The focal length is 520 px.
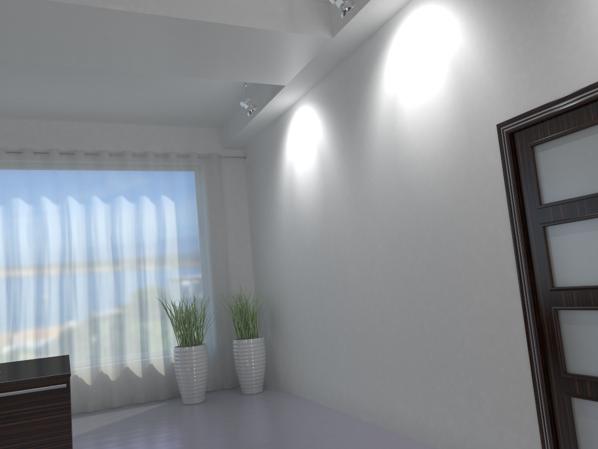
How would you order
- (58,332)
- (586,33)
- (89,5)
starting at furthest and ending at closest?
1. (58,332)
2. (89,5)
3. (586,33)

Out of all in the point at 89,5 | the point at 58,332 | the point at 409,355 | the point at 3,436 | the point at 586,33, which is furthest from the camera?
the point at 58,332

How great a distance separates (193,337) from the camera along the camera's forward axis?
6.02 m

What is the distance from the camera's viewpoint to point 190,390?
19.3ft

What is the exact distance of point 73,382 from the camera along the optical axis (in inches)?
236

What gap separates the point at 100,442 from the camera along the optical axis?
463cm

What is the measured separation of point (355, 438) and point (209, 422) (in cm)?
161

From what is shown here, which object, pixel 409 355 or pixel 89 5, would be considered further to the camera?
pixel 409 355

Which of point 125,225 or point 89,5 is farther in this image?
point 125,225

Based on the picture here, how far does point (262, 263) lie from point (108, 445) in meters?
2.91

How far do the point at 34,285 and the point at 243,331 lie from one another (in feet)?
8.05

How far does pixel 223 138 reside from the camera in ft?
23.4

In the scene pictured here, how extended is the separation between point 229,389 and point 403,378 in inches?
129

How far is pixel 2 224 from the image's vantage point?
5.88 metres

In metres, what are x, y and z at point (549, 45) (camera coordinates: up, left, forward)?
(0.94, -1.32, 2.72)

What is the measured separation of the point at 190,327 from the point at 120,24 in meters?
3.48

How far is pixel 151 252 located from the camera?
6.53 meters

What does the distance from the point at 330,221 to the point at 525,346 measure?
2413 mm

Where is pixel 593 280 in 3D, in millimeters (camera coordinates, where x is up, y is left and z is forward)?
(-278, -1470, 2584)

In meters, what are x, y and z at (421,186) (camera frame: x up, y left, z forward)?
(0.27, -0.89, 3.73)

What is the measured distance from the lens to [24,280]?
5.94m

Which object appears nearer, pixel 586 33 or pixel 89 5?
pixel 586 33

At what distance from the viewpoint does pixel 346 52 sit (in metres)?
4.52
